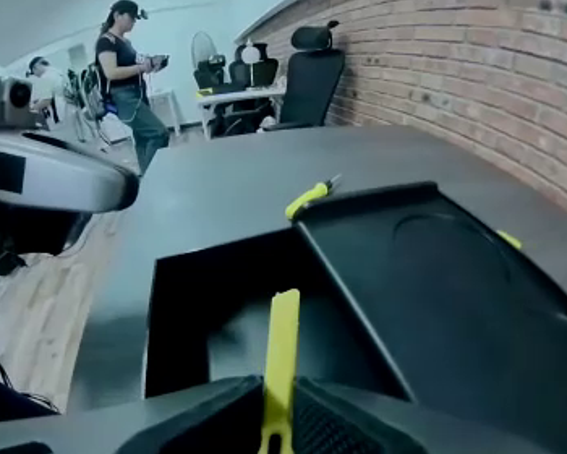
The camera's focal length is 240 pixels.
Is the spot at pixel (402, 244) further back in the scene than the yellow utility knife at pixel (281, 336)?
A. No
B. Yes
B. Yes
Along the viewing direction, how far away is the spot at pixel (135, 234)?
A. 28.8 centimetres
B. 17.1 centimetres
A. 28.8 centimetres
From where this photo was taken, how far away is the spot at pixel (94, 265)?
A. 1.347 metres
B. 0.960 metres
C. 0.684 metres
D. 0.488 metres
A. 1.347 metres
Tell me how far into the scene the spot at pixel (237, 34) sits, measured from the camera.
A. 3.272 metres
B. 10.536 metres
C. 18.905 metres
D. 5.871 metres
A. 3.272 metres
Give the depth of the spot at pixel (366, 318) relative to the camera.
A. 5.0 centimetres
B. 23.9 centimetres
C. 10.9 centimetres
C. 10.9 centimetres
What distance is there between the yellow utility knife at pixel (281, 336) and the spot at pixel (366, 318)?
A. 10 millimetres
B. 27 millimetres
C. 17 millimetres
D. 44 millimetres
D. 44 millimetres
